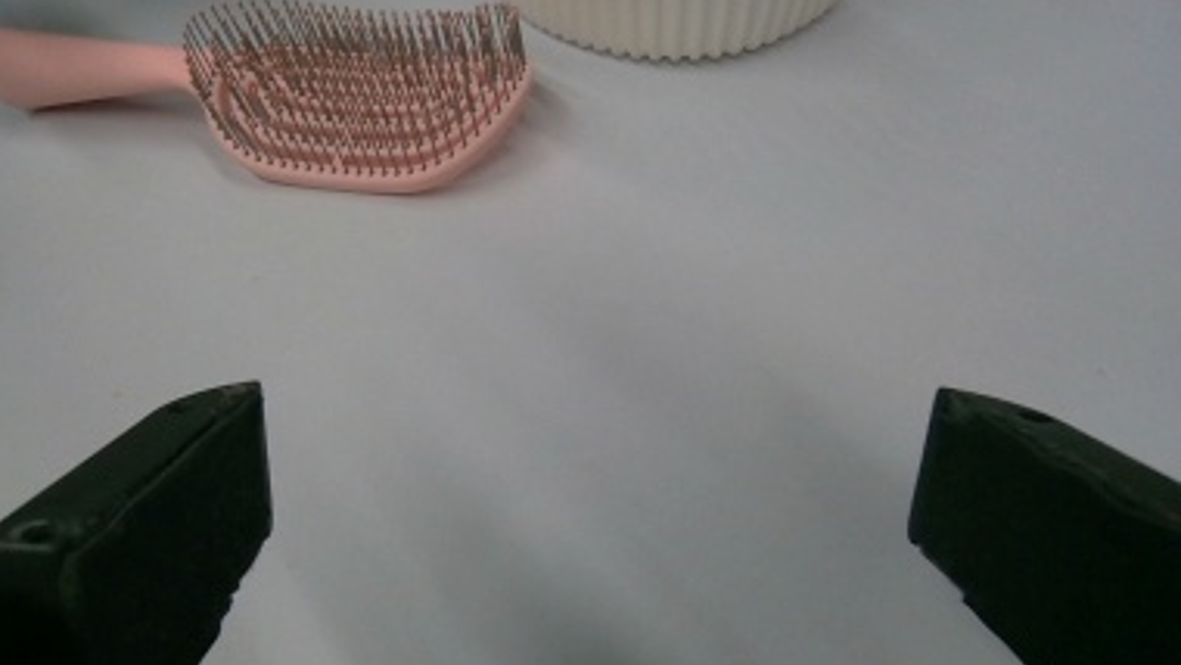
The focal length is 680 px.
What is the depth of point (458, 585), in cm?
14.6
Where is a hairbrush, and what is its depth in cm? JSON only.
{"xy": [358, 97], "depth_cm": 23.3}
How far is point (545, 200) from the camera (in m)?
0.212
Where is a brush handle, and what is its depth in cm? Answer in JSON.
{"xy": [45, 69], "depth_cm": 25.5}
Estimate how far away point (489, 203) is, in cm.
21.4
